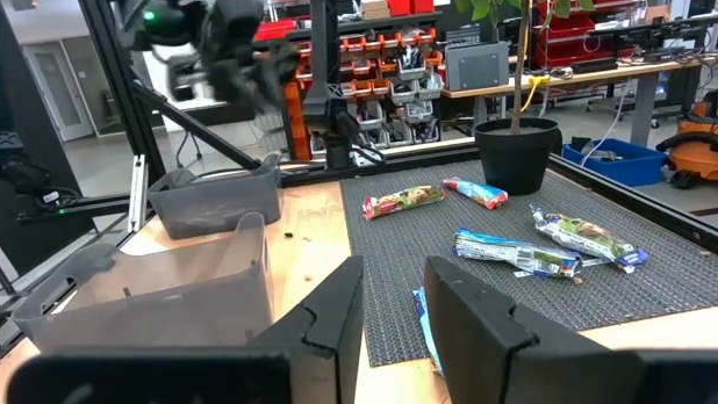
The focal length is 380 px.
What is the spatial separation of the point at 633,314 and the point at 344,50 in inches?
87.26

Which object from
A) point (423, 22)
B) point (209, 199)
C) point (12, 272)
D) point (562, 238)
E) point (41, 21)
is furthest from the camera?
point (41, 21)

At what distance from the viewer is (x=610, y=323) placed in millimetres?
314

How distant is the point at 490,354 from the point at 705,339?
1.108ft

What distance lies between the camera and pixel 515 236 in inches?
18.50

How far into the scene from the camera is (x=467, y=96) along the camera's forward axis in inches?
92.30

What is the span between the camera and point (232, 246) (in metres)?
0.462

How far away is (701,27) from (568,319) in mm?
4271

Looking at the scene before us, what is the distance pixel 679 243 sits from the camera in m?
0.405

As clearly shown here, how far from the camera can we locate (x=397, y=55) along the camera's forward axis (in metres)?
2.350

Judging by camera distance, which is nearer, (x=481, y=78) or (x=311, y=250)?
(x=311, y=250)

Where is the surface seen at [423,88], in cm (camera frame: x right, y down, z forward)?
(41.6, -73.1, 243.9)

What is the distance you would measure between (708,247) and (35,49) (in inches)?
204.06

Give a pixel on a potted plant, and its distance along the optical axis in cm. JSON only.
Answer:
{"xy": [518, 152], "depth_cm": 55.2}

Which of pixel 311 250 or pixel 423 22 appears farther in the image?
pixel 423 22

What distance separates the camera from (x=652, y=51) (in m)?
3.005

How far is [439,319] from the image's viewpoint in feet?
0.297

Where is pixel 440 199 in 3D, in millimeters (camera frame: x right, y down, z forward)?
(132, -5, 607)
